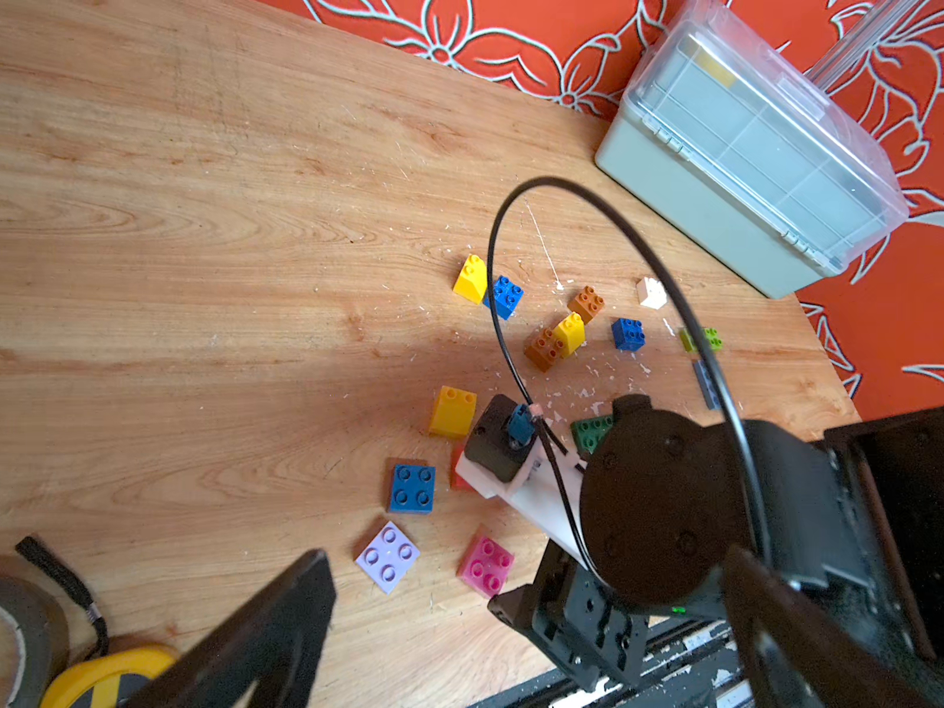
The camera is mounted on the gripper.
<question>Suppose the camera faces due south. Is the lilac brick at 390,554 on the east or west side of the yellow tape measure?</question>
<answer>West.</answer>
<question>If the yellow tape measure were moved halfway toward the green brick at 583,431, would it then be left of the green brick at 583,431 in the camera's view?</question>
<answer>Yes.</answer>
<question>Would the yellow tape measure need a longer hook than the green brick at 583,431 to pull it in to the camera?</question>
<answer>No.</answer>
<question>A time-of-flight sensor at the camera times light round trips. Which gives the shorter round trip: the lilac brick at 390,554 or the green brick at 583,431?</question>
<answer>The lilac brick.</answer>
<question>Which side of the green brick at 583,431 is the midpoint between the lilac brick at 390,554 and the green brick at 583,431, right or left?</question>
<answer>Left.</answer>
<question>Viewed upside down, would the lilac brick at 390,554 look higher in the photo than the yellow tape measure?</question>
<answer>No.</answer>
